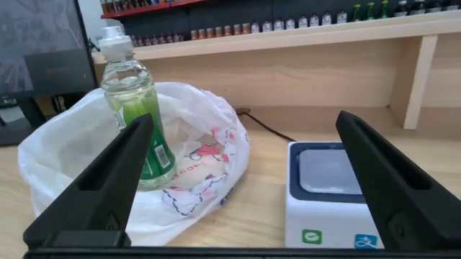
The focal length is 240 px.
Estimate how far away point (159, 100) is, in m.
0.431
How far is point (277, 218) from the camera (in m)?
0.280
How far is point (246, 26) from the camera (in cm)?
180.7
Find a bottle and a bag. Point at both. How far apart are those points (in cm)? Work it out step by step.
Bottle: pixel (127, 83), depth: about 30.1 cm
Bag: pixel (205, 132), depth: about 45.7 cm
Gap across the image: about 10.8 cm
Depth gap = 45.7 - 30.1 = 15.6 cm
Straight-line distance = sqrt(gap across the image^2 + depth gap^2) = sqrt(10.8^2 + 15.6^2) = 19.0 cm
